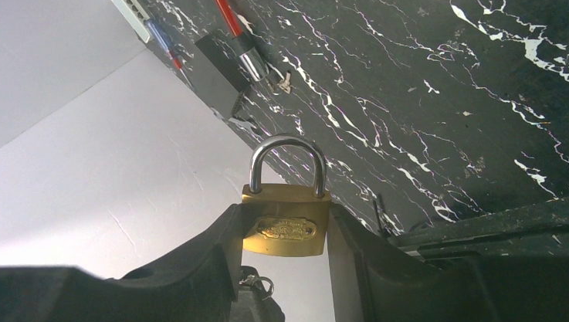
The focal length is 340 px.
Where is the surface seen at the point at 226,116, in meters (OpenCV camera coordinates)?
(-0.110, -0.085, 0.644)

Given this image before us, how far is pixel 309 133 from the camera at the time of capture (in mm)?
496

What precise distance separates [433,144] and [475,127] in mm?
53

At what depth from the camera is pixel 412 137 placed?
33.1 centimetres

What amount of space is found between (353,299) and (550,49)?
0.20 metres

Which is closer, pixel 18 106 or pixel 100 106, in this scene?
pixel 18 106

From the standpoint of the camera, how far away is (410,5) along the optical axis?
0.23 m

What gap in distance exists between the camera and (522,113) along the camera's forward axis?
22.7cm

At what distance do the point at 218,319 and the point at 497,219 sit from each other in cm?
33.1

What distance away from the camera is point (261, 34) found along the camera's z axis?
1.329ft

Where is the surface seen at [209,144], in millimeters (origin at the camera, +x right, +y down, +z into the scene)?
(-179, -39, 810)

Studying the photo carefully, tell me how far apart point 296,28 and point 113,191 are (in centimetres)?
60.3

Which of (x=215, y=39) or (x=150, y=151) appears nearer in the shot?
(x=215, y=39)

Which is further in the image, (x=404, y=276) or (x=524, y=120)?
(x=524, y=120)

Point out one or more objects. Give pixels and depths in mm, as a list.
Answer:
- padlock [287,211]: 138 mm

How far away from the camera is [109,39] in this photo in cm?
76.3

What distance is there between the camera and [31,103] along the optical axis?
0.73m

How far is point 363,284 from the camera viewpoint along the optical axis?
72mm
